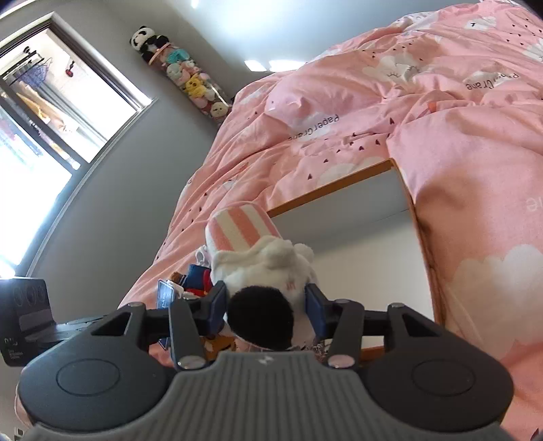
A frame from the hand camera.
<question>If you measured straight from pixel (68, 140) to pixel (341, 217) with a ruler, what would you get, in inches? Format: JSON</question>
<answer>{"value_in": 74.1}</answer>
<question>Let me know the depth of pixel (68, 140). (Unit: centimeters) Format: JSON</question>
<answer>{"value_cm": 130.0}</answer>
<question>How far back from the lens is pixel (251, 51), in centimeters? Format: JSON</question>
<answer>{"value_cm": 171.7}</answer>
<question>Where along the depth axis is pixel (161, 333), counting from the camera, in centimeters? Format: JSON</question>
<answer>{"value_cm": 8.8}</answer>
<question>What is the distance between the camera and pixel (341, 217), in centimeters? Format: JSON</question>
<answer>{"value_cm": 38.3}</answer>
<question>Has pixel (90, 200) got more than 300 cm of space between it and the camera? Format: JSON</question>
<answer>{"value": false}</answer>
